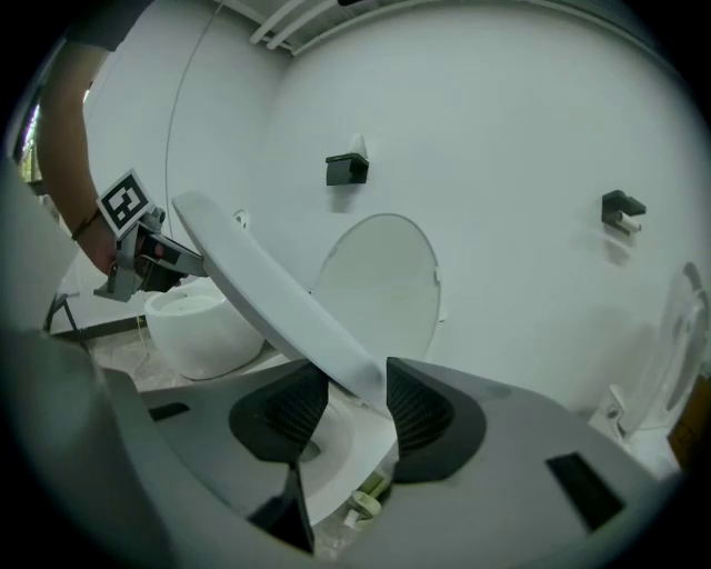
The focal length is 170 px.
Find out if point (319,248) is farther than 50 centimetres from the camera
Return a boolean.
true
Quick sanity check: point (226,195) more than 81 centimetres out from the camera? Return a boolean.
true
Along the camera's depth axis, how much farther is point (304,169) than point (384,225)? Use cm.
around 48.7 centimetres
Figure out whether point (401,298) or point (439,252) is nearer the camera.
point (401,298)
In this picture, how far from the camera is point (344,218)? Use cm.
around 78.6 centimetres
